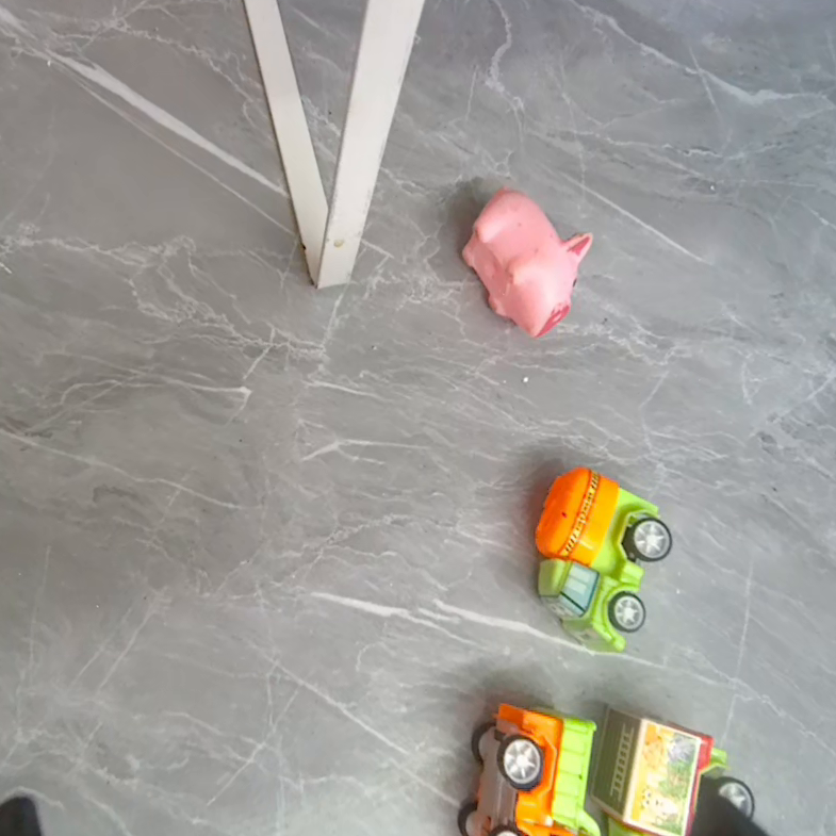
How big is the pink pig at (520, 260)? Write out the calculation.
Actual size ~ 3.8 cm
Endpoints: (474, 231), (571, 292)
Size in the image = sqrt((571 - 474)**2 + (292 - 231)**2) = 115 px
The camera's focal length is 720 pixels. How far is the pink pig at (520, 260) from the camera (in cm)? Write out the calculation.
Distance from the camera = focal length * actual size / size in the image = 720 * 3.8 / 115 = 23.8 cm
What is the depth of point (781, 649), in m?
0.26
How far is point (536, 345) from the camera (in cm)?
26.3
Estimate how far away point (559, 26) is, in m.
0.29
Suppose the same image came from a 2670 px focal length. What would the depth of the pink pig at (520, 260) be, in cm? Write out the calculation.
Distance from the camera = focal length * actual size / size in the image = 2670 * 3.8 / 115 = 88.2 cm
